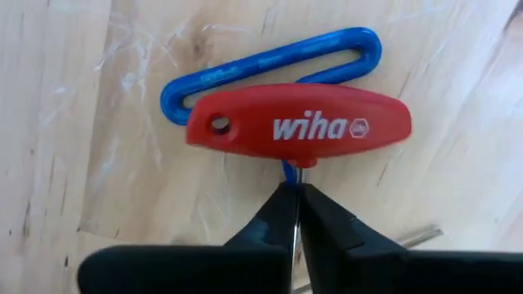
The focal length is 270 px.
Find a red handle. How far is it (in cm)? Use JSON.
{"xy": [298, 122], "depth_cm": 8.1}
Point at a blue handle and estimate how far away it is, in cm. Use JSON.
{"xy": [358, 39], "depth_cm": 8.8}
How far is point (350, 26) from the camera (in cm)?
9.2
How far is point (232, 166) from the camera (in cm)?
10.5
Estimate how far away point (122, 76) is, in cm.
9.3
